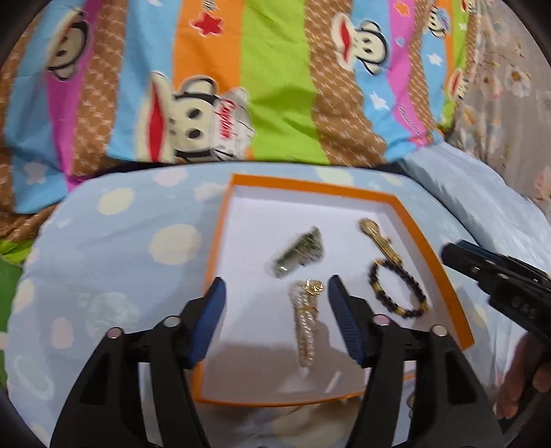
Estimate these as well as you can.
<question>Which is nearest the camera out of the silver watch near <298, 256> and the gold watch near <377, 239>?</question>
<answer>silver watch</answer>
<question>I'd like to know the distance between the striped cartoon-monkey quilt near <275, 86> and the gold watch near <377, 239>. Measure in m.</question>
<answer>0.321</answer>
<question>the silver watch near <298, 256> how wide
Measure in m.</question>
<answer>0.022</answer>
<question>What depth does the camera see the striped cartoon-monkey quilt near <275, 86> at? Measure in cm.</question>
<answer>33.8</answer>
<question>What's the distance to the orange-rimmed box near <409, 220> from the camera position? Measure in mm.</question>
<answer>211</answer>
